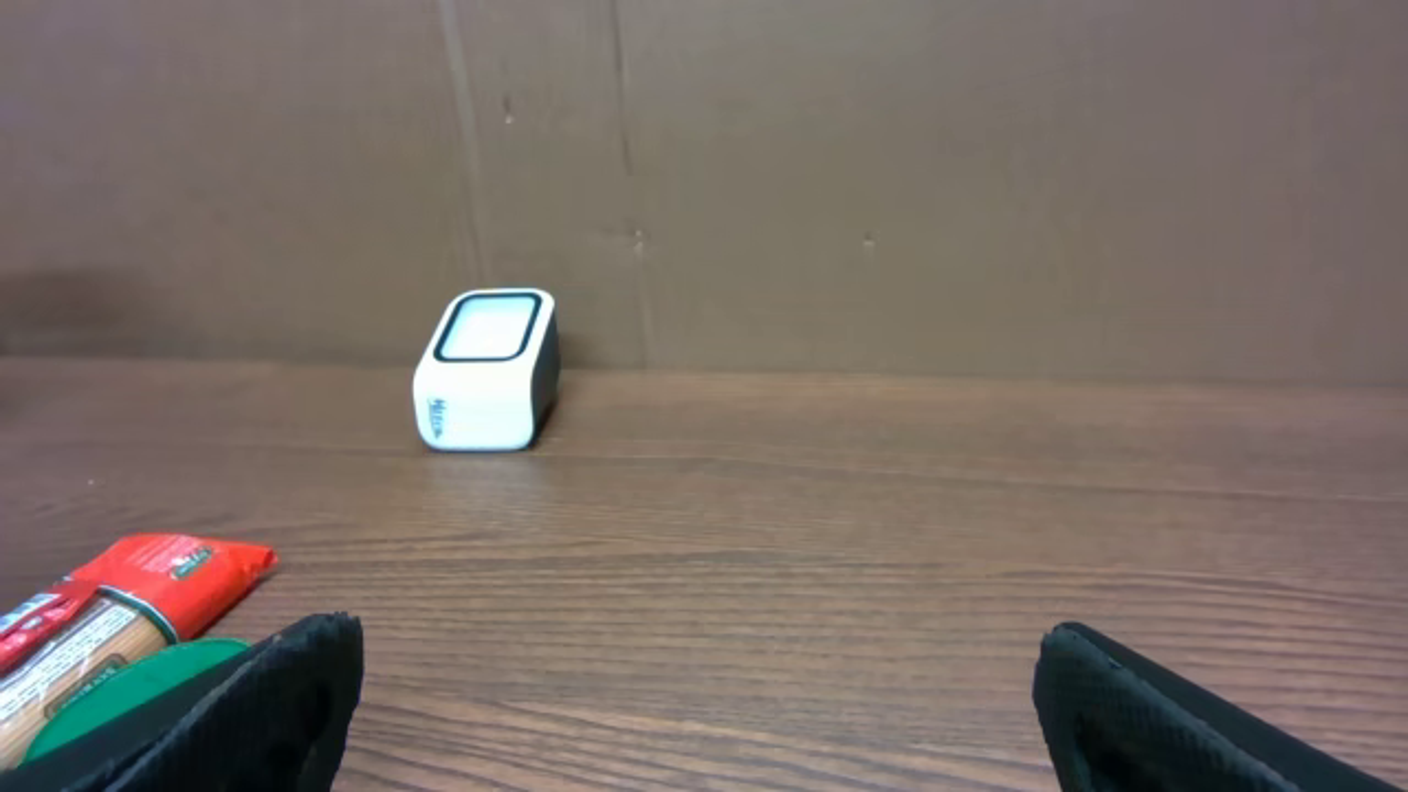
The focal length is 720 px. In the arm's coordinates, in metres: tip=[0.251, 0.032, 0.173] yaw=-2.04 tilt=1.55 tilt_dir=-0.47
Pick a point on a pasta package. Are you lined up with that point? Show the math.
Pasta package: at (139, 601)
Where the gripper would land if it went straight down: below the picture
Error right in the picture ≈ -0.279 m
Error up in the picture ≈ 0.192 m
Picture right, in the arm's axes = (cos(yaw), sin(yaw)) = (cos(-2.04), sin(-2.04)) = (-0.452, -0.892)
Picture up, in the arm's axes = (-sin(yaw), cos(yaw)) = (0.892, -0.452)
Move = error right · picture right + error up · picture up = -0.279 · (-0.452, -0.892) + 0.192 · (0.892, -0.452) = (0.297, 0.162) m
Target = tip + move = (0.251, 0.032) + (0.297, 0.162) = (0.548, 0.194) m
Distance to move = √(0.297² + 0.162²) = 0.338 m
Lined up (within 0.02 m)? 0.338 ≥ 0.02, so no
